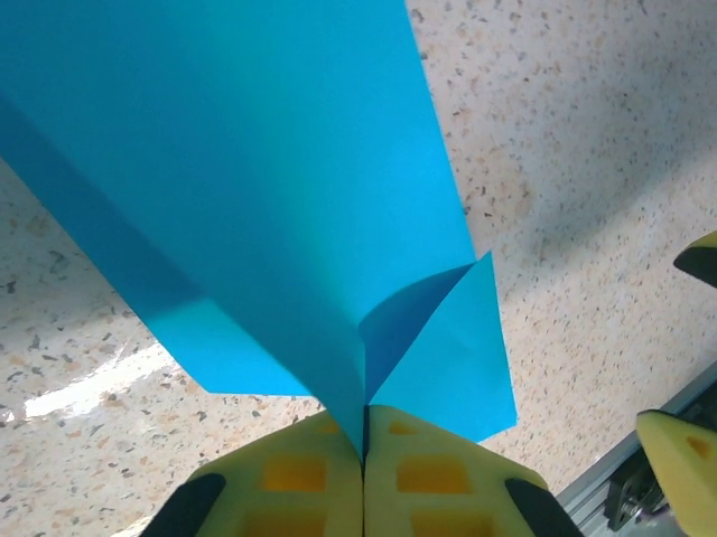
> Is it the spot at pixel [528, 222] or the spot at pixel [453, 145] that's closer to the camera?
the spot at pixel [453, 145]
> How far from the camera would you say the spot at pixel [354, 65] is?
11.6 centimetres
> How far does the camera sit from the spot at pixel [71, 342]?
10.2 centimetres
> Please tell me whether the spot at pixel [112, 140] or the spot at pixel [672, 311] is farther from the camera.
the spot at pixel [672, 311]
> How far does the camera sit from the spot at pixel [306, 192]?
12.2 centimetres
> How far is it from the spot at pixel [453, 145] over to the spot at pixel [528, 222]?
5.6 centimetres
